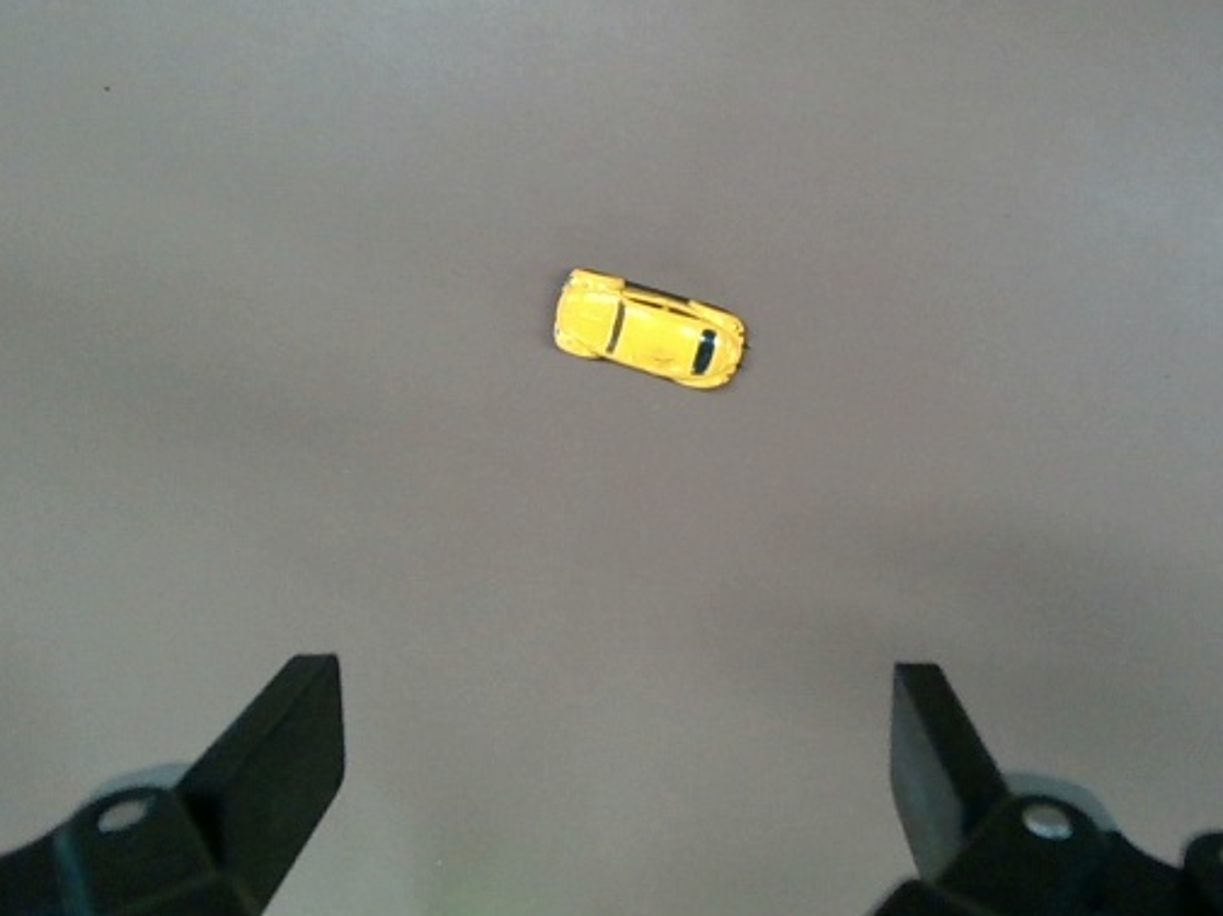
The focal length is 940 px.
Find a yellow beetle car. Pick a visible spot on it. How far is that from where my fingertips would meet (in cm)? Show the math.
Where the fingertips would meet: pixel (624, 682), depth ≈ 16.4 cm
Yellow beetle car: pixel (623, 323), depth ≈ 51.2 cm
Ahead = object depth − fingertip depth = 51.2 − 16.4 = 34.8 cm
Right of the fingertips ≈ -2.4 cm
Down from the fingertips ≈ -6.9 cm
Straight-line distance = √(ahead² + right² + down²) = √(34.8² + (-2.4)² + (-6.9)²) = 35.6 cm
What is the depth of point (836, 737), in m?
0.571
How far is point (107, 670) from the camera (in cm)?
59.7
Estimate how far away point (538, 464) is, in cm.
56.0
